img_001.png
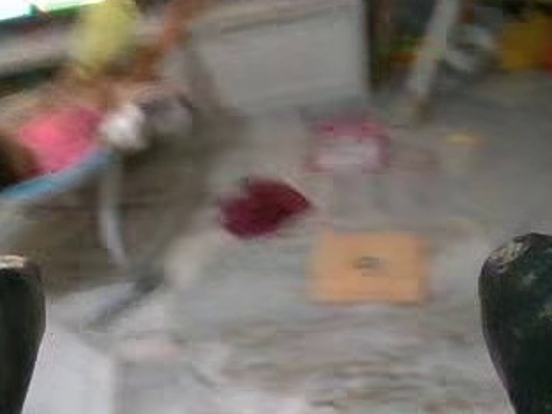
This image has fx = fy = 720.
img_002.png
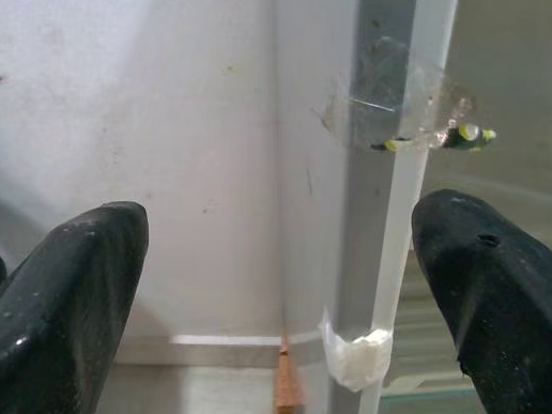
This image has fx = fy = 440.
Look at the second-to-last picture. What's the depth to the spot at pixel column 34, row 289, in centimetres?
9.7
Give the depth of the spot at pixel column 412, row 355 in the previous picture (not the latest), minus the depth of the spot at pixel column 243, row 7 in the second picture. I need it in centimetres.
60.9
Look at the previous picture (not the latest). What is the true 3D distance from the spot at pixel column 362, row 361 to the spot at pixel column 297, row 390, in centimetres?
11.8
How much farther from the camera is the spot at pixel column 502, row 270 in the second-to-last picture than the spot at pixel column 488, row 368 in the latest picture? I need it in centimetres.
2.3
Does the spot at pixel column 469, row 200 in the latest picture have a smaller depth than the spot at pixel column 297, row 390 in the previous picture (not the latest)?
Yes
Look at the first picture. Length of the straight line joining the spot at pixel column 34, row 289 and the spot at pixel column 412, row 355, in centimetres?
111.8
